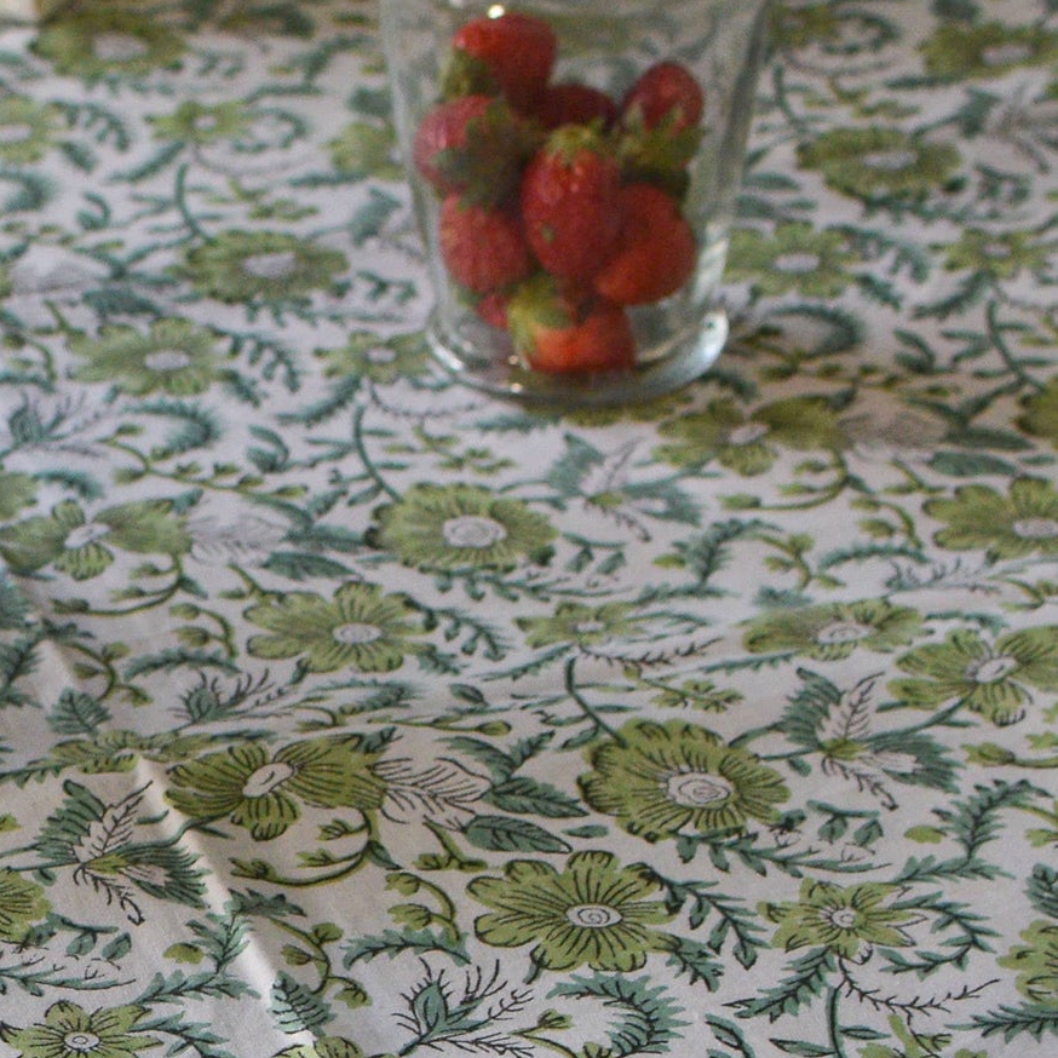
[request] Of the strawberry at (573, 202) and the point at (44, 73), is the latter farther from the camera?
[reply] Yep.
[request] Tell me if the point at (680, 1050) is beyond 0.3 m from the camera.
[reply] Yep.
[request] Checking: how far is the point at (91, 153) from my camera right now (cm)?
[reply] About 104.4 cm.
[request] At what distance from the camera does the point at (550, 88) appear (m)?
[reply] About 0.883 m.
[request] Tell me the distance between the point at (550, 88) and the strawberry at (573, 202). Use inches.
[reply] About 1.3 in.
